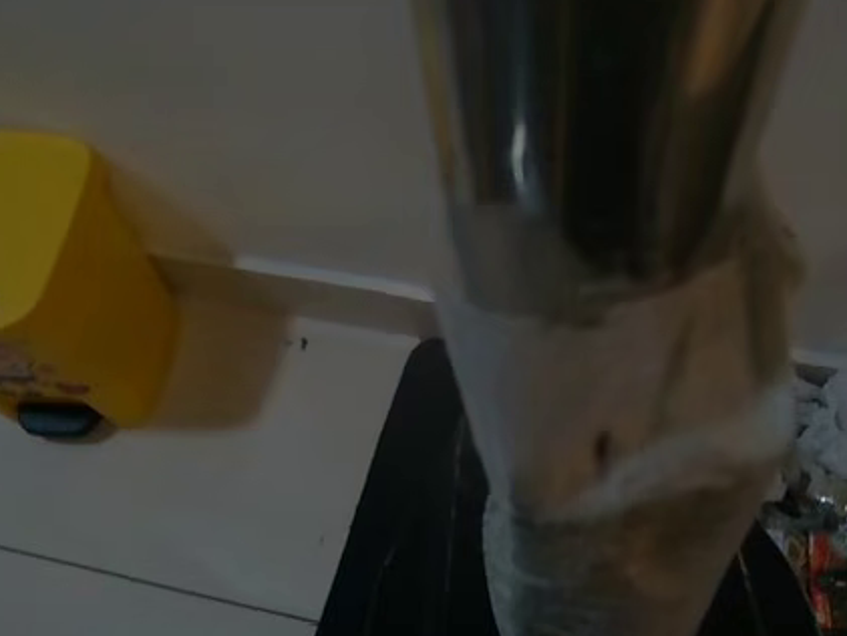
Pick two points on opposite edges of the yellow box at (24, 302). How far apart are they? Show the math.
Real size ≈ 29.9 cm
Endpoints: (24, 133), (24, 401)
Size in pixels = 401 - 133 = 268 px
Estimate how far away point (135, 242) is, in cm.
95.4
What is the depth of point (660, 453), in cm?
6.5
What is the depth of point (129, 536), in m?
0.932
